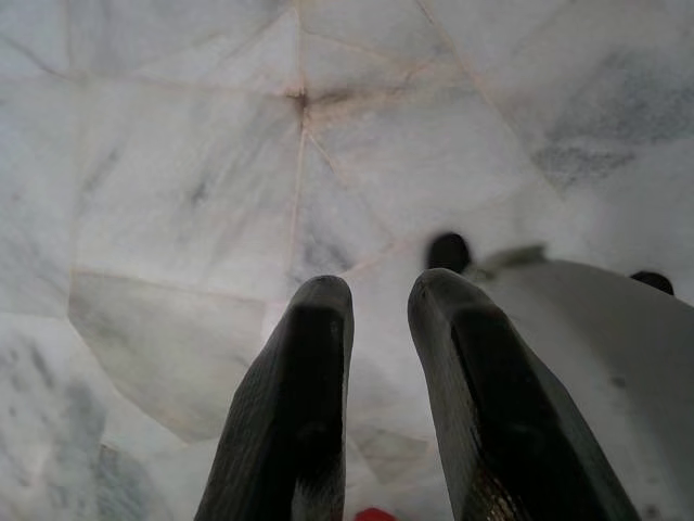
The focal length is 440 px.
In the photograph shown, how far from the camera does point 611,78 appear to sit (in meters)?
0.624

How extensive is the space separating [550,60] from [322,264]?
44.8 centimetres

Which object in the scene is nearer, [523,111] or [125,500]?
[523,111]

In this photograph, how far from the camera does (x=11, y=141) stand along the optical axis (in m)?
0.779

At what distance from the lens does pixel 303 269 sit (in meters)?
0.702

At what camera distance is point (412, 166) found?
0.666 meters

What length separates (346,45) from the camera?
66.5 cm

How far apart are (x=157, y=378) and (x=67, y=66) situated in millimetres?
553

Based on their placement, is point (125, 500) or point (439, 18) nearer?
point (439, 18)

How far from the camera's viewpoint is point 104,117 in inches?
29.04

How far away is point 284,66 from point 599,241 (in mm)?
540

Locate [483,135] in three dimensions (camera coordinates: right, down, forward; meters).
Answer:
(0.195, -0.181, 0.650)

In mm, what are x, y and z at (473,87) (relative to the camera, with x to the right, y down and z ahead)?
(180, -250, 647)

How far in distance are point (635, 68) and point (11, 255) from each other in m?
1.067

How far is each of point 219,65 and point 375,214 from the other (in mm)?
341

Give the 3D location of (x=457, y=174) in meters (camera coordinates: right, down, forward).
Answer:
(0.159, -0.125, 0.659)

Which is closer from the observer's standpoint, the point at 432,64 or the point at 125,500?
the point at 432,64

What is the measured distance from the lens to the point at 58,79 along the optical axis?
751 mm

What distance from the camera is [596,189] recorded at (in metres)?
0.637

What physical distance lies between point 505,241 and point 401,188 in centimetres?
17.5

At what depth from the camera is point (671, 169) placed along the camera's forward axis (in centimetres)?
62.4
